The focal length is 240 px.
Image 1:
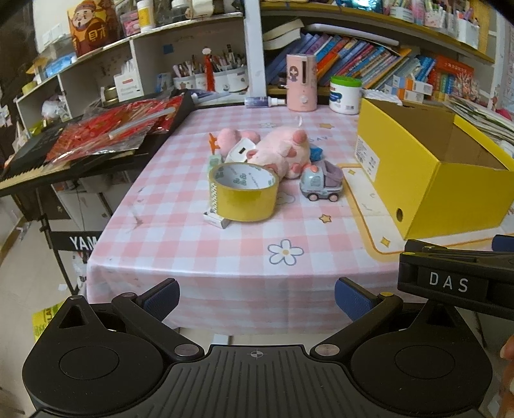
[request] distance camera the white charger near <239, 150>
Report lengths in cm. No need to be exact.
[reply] Roughly 36 cm
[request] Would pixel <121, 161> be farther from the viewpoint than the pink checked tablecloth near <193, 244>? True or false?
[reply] True
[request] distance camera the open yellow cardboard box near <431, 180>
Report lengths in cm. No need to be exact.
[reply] Roughly 21 cm
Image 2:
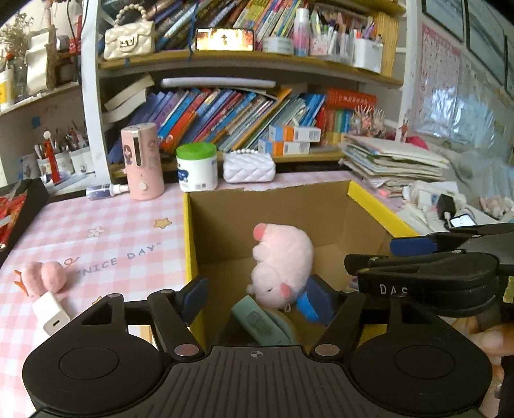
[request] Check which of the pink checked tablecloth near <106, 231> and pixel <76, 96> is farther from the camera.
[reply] Pixel <76, 96>
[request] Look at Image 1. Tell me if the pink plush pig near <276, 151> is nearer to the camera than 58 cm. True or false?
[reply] True
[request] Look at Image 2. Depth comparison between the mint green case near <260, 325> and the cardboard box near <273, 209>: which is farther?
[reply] The cardboard box
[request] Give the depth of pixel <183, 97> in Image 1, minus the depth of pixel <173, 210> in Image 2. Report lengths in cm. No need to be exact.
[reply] 16 cm
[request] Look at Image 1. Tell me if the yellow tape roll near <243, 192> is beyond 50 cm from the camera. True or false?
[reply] False
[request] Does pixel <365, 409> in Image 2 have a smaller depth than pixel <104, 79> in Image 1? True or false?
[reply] True
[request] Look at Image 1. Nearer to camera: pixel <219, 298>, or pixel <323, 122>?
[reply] Pixel <219, 298>
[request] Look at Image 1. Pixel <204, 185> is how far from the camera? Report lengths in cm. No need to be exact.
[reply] Roughly 38 cm
